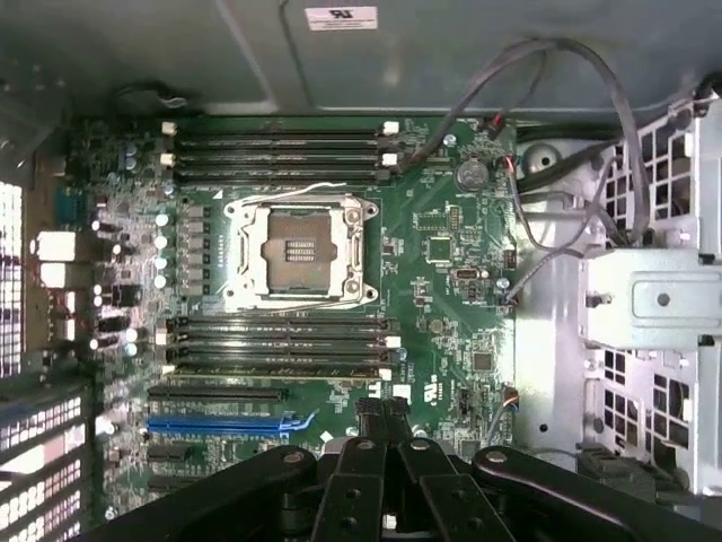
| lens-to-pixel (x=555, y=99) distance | 27.5 centimeters |
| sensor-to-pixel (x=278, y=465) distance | 9.6 centimeters |
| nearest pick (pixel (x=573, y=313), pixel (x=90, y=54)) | pixel (x=90, y=54) |
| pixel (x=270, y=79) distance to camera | 25.6 centimeters |
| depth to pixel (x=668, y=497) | 23.0 centimeters |
